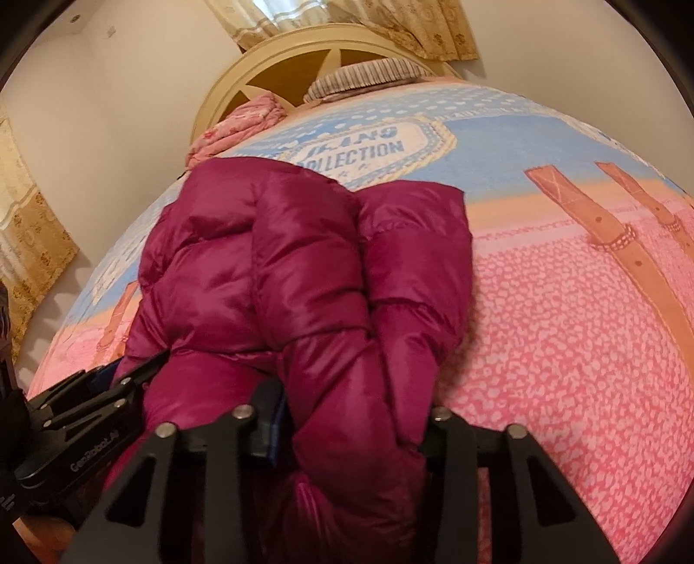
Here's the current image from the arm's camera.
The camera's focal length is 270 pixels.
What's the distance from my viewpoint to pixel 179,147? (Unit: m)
That's 1.501 m.
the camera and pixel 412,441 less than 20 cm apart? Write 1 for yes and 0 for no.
1
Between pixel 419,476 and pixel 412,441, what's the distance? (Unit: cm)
Approximately 1.2 cm.
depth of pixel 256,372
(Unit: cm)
Depth: 11.2 cm.
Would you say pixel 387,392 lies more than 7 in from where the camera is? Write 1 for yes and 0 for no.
0
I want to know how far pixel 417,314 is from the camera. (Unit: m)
Maybe 0.095 m.
